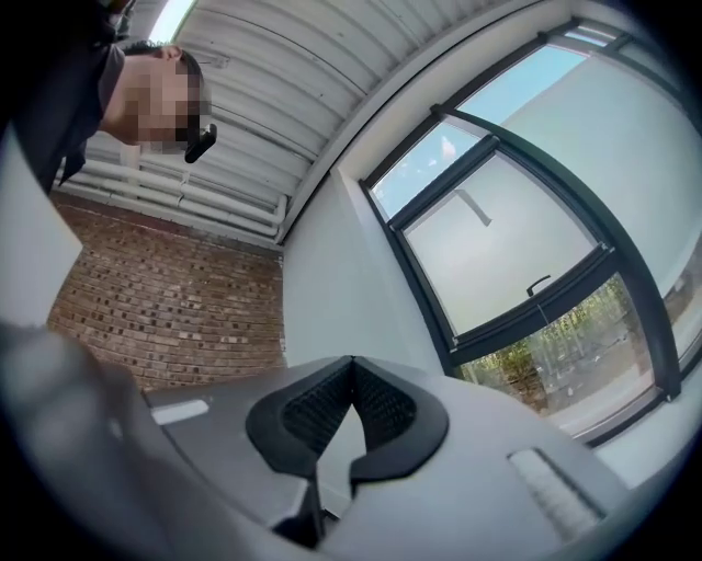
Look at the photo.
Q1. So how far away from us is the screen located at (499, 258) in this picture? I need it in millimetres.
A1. 608 mm.

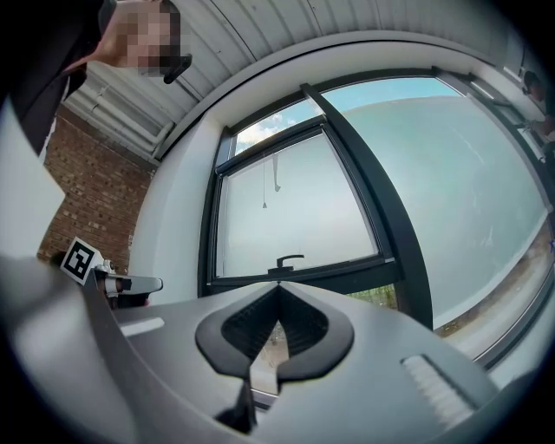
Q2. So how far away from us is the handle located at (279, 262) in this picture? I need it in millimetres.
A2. 537 mm.

